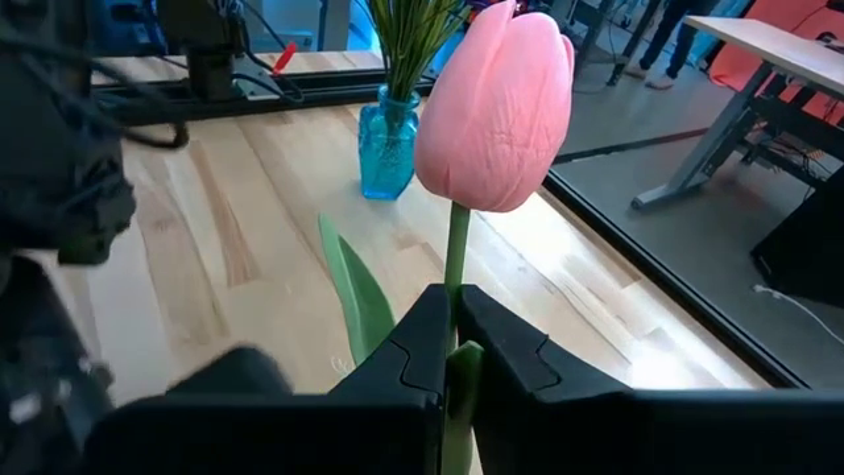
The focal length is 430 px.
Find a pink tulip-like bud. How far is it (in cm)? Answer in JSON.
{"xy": [493, 123], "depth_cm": 9.4}
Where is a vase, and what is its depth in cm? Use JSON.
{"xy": [388, 126], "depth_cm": 45.5}
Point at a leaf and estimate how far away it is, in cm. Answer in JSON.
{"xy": [464, 362], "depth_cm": 8.8}
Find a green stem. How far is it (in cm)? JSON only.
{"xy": [462, 213], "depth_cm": 10.6}
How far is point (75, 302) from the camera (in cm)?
34.1
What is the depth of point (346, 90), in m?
0.667
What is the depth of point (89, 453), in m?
0.035
